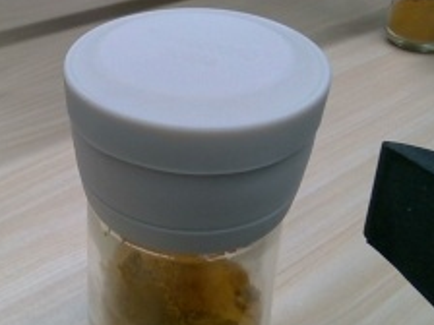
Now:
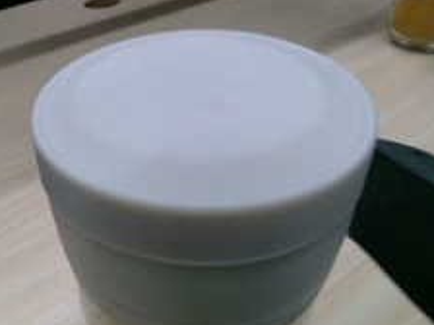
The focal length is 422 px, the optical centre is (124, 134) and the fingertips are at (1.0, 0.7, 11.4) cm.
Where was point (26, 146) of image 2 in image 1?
[35, 117]
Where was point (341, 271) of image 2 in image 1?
[319, 241]
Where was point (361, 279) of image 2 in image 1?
[336, 248]
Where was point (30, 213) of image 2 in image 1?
[36, 178]
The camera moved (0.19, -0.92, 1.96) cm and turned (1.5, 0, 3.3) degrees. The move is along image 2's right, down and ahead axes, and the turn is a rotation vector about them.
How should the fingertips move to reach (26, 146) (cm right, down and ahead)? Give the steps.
Match in image 1: (35, 117)
Lens distortion: small
With the camera's turn undone = (35, 117) rotated by (-1.5, 0, -3.3) degrees = (35, 133)
Disparity in y = 133 - 146 = -13 px
Pixels from centre = 133 - 134 = -1 px
Depth = (focal length × move down - pixels from centre × move ahead) / disparity = (422 × (-0.92) - (-1) × 1.96) / (-13) = (-388.24 - (-1.96)) / (-13) = -386.28 / (-13) = 29.7 cm
Right of the camera = (x - centre x) × depth / focal length = (26 - 124) × 29.7 / 422 = -6.9 cm
Down from the camera = (y - centre y) × depth / focal length = (146 - 134) × 29.7 / 422 = 0.8 cm
Offset = (right, down, depth) - fingertips = (-6.9, 0.8, 29.7) - (1.0, 0.7, 11.4) = (-7.9, 0.1, 18.3) cm
If I closed now, would that point be between the fingertips? no
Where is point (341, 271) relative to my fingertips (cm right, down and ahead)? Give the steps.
Match in image 1: (319, 241)
Lens distortion: small
With the camera's turn undone = (319, 241) rotated by (-1.5, 0, -3.3) degrees = (326, 241)
Disparity in y = 241 - 271 = -30 px
Pixels from centre = 241 - 134 = 107 px
Depth = (focal length × move down - pixels from centre × move ahead) / disparity = (422 × (-0.92) - 107 × 1.96) / (-30) = (-388.24 - 209.72) / (-30) = -597.96 / (-30) = 19.9 cm
Right of the camera ≈ 10.4 cm
Down from the camera ≈ 6.6 cm
Offset = (right, down, depth) - fingertips = (10.4, 6.6, 19.9) - (1.0, 0.7, 11.4) = (9.4, 5.9, 8.5) cm
If I closed now, would that point be between the fingertips? no
